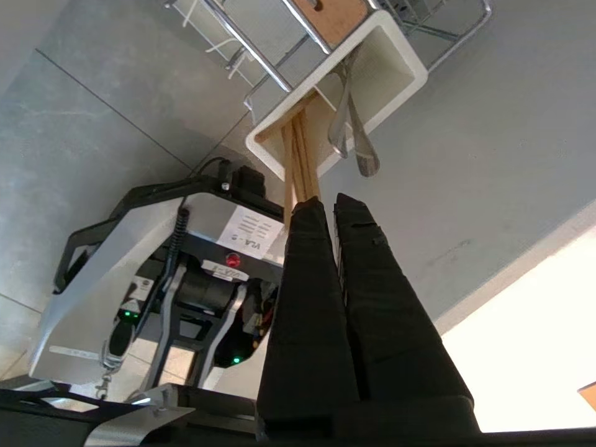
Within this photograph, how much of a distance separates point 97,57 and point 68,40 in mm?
54

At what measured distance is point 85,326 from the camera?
849 mm

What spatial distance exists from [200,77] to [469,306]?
0.747m

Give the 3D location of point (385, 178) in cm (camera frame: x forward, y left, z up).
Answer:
(35.0, -7.4, 3.9)

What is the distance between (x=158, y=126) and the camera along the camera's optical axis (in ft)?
2.883

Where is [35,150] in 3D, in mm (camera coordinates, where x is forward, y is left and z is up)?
(888, 579, 160)

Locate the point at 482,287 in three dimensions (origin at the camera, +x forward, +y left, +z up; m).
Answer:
(0.234, -0.107, -0.037)

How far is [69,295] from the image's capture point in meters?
0.819

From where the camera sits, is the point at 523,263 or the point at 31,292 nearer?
the point at 523,263

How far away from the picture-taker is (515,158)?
0.264 metres

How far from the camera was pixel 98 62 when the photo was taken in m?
0.792

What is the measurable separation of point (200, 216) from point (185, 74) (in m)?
0.299

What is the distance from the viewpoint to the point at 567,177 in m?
0.230

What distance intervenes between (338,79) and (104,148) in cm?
69.7

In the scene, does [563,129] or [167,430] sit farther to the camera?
[167,430]

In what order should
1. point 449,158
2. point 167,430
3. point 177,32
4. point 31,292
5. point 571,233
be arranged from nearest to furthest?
point 571,233, point 449,158, point 167,430, point 177,32, point 31,292

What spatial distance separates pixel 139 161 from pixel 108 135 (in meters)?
0.085

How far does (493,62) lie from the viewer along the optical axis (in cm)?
33.2

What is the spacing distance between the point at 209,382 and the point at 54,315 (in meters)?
0.385

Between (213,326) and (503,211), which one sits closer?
(503,211)

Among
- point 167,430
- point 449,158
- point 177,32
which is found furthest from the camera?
point 177,32

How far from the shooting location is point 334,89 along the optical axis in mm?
379

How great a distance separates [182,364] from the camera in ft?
2.943
